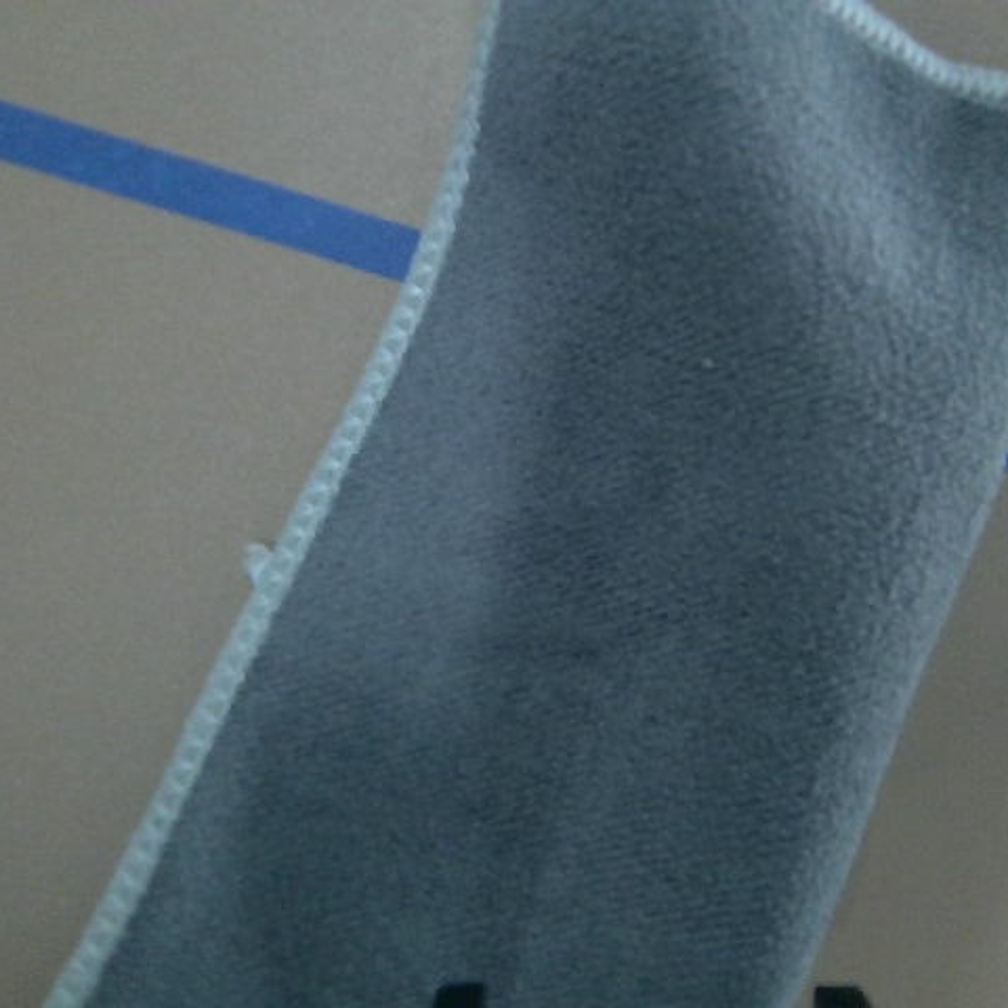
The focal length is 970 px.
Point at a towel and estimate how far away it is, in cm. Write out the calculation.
Pixel: (547, 723)
Edge pixels: (328, 447), (907, 704)
Span in pixels = √((907 − 328)² + (704 − 447)²) = 633 px
Real span ≈ 10.7 cm
Distance = focal length × real span / span in pixels = 970 × 10.7 / 633 = 16.4 cm
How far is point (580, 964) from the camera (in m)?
0.158
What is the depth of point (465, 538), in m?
0.166
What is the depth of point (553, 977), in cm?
15.8
